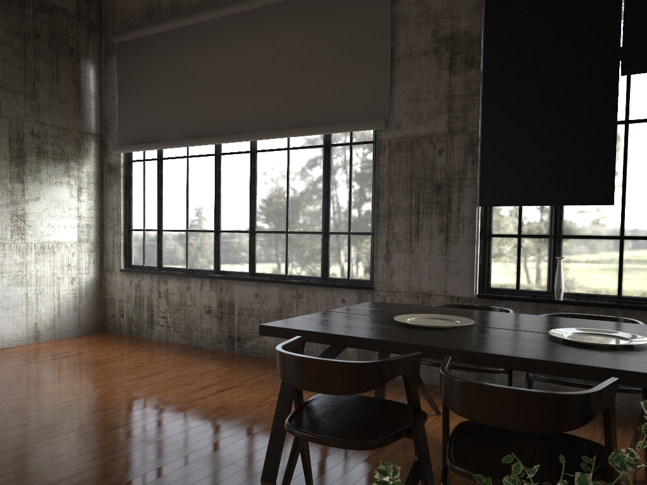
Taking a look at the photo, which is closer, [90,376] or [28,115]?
[90,376]

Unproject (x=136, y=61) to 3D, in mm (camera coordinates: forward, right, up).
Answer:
(8105, -2702, 2881)

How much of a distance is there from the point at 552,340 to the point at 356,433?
1.27m

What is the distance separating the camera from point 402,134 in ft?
19.8

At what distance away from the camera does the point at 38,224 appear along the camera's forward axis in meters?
7.79

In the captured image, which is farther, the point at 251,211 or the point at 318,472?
the point at 251,211

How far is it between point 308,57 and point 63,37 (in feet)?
12.7

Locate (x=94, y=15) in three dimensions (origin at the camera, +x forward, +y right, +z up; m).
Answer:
(8.40, -3.44, 3.68)

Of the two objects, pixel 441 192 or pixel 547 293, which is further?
pixel 441 192

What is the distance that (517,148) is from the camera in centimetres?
544

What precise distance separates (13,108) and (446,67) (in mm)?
5627

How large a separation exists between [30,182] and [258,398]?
474 cm

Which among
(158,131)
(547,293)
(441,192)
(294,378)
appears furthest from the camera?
(158,131)

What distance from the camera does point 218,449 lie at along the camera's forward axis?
409cm

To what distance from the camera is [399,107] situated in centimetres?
606

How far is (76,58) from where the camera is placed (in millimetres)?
8187

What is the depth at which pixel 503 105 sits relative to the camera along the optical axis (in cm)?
550

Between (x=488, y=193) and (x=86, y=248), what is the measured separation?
5.97m

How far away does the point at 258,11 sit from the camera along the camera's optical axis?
6.95 m

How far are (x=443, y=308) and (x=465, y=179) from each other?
1.76 metres

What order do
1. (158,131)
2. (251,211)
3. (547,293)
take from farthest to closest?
1. (158,131)
2. (251,211)
3. (547,293)

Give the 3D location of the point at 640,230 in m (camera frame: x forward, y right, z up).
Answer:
(4.99, 2.82, 0.27)

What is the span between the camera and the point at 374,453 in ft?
13.3
